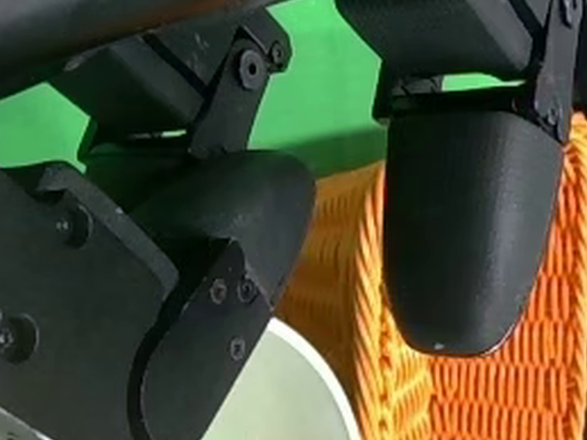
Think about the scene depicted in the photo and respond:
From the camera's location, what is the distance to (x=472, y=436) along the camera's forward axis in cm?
49.5

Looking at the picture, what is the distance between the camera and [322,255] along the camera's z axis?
349 millimetres

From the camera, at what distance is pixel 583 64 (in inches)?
35.26

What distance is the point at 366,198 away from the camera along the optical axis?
0.332 meters

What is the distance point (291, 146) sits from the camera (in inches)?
15.40

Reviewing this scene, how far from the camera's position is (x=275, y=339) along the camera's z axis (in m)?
0.256

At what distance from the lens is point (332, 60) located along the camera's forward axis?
40.0 centimetres

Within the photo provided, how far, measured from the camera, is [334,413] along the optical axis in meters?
0.282

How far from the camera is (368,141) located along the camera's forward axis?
1.417ft
